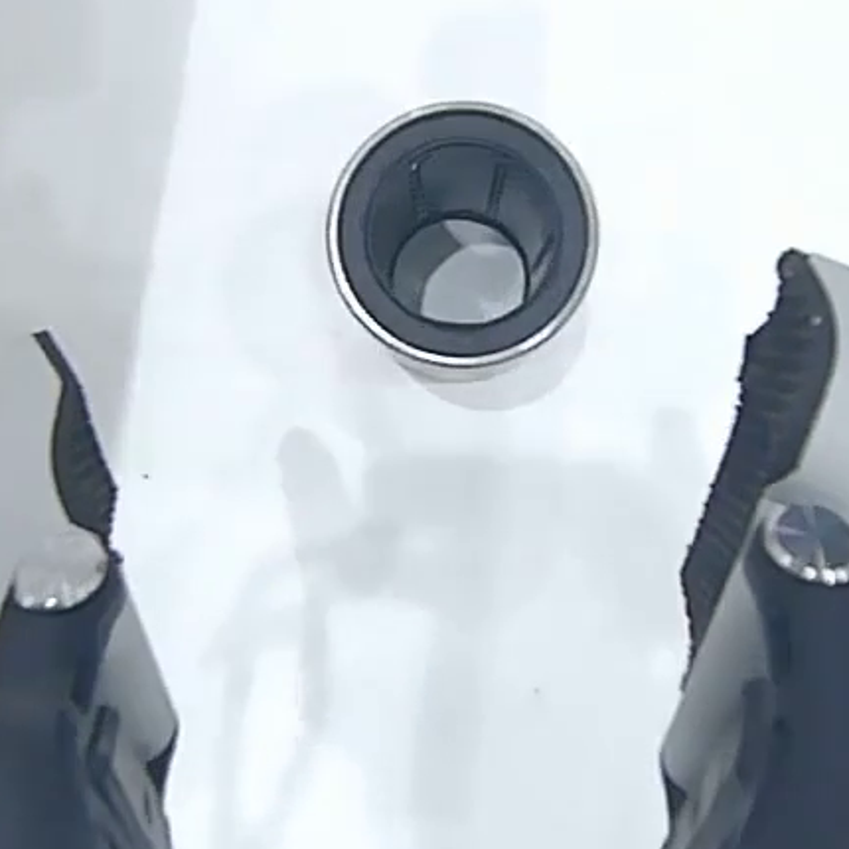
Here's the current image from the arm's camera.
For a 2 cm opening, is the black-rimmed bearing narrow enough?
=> nope
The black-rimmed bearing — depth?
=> 20.1 cm
